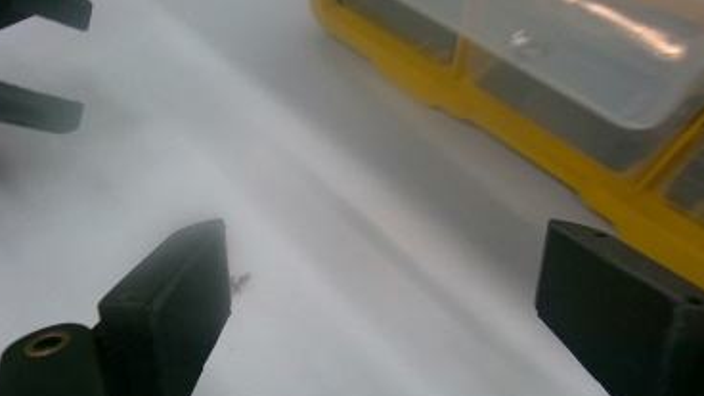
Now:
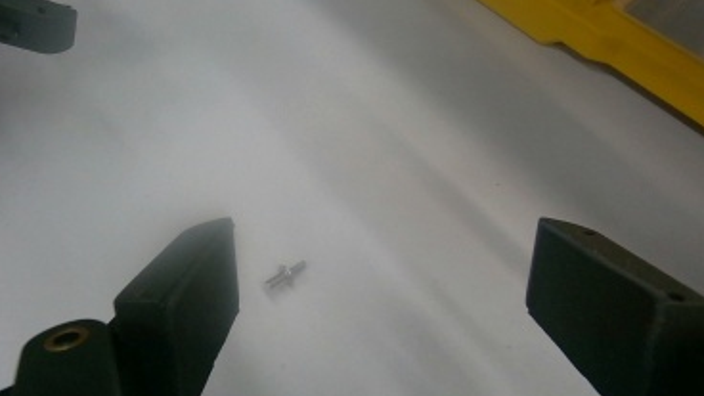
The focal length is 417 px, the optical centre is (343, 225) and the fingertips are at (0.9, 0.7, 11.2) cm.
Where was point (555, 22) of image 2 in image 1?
[431, 92]
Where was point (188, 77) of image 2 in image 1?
[165, 144]
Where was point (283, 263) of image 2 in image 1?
[233, 274]
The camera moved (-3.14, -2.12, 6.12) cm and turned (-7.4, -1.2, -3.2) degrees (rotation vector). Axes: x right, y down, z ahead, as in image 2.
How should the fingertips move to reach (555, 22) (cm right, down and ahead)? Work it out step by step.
In image 1: (431, 92)
Lens distortion: small
With the camera's turn undone = (431, 92) rotated by (7.4, 1.2, 3.2) degrees = (454, 35)
Shift in x = 454 - 555 = -101 px
Pixels from centre = 454 - 343 = 111 px
Depth = (focal length * move right - pixels from centre * move ahead) / shift = (417 * (-3.14) - 111 * 6.12) / (-101) = (-1309.38 - 679.32) / (-101) = -1988.7 / (-101) = 19.7 cm
Right of the camera = (x - centre x) * depth / focal length = (555 - 343) * 19.7 / 417 = 10.0 cm
Down from the camera = (y - centre y) * depth / focal length = (22 - 225) * 19.7 / 417 = -9.6 cm
Offset = (right, down, depth) - fingertips = (10.0, -9.6, 19.7) - (0.9, 0.7, 11.2) = (9.1, -10.3, 8.5) cm
Between the fingers? no
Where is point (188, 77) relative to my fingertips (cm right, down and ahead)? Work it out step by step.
In image 1: (165, 144)
Lens distortion: small, but the shift is too small to rely on once the turn is undone
Depth by eye ≈ 22.0 cm
Right of the camera = (x - centre x) * depth / focal length = (188 - 343) * 22.0 / 417 = -8.2 cm
Down from the camera = (y - centre y) * depth / focal length = (77 - 225) * 22.0 / 417 = -7.8 cm
Offset = (right, down, depth) - fingertips = (-8.2, -7.8, 22.0) - (0.9, 0.7, 11.2) = (-9.1, -8.5, 10.8) cm
Between the fingers? no
